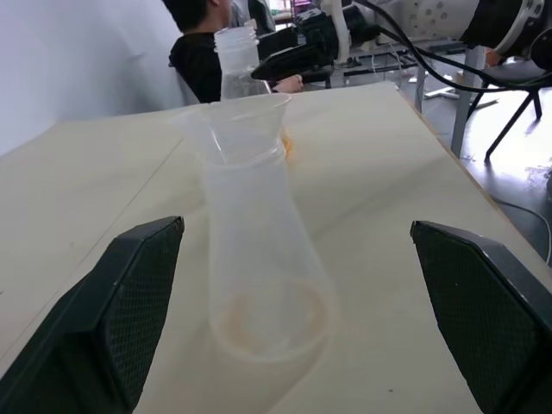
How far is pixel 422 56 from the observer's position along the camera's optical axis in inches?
13.61

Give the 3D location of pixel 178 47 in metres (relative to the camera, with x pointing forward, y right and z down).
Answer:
(0.955, -0.276, -0.459)

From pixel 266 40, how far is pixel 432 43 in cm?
17.5

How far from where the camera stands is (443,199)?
31.9 centimetres

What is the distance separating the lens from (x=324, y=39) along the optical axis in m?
0.329

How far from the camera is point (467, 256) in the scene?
0.074 m

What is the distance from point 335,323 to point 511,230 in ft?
0.555

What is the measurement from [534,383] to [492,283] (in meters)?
0.018

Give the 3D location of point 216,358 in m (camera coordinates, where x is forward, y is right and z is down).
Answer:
(0.207, -0.036, 0.092)

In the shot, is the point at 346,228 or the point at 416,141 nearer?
the point at 346,228

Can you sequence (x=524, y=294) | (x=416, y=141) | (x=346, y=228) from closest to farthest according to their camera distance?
(x=524, y=294), (x=346, y=228), (x=416, y=141)

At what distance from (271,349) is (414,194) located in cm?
21.3

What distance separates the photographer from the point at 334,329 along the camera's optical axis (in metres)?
0.212

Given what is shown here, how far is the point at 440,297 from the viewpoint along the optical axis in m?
0.086

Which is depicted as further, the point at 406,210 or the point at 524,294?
the point at 406,210

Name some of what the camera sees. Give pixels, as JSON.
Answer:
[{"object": "funnel", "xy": [237, 121]}]

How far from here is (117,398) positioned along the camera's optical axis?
6.3cm

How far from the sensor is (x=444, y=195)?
32.4 centimetres
